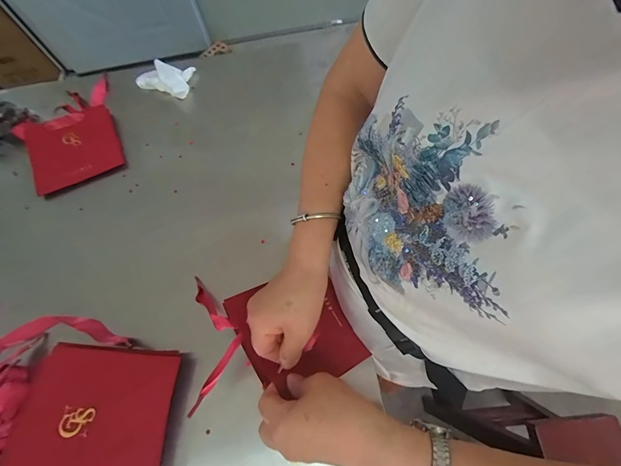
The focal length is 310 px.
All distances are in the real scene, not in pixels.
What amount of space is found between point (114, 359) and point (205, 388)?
117mm

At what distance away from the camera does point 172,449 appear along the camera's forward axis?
0.36 metres

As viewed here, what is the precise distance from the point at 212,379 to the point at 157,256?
0.30m

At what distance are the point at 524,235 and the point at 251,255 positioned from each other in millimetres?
537

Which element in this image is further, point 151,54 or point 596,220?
point 151,54

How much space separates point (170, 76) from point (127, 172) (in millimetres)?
218

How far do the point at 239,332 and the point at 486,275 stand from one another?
27.4 centimetres

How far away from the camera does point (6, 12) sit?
4.596 ft

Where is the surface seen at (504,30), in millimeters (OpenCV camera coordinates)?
(97, -101, 149)

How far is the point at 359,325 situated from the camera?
1.173ft

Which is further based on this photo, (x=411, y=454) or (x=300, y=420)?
(x=300, y=420)

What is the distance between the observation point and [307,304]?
0.30 m

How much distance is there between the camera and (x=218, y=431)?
365 mm

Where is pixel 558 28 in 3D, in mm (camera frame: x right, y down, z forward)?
(110, -91, 131)

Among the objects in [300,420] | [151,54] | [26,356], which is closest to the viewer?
[300,420]

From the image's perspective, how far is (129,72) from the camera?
72.76 inches

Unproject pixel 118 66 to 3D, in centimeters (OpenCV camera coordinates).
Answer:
(-118.4, -102.9, 189.0)

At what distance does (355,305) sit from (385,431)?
0.13 metres

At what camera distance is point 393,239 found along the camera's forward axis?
0.836 ft

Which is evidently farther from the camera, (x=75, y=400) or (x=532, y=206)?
(x=75, y=400)

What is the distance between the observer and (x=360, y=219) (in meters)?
0.29

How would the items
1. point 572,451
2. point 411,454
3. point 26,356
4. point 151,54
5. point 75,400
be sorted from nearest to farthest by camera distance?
1. point 411,454
2. point 75,400
3. point 26,356
4. point 572,451
5. point 151,54

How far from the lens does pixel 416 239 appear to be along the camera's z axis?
0.23 meters
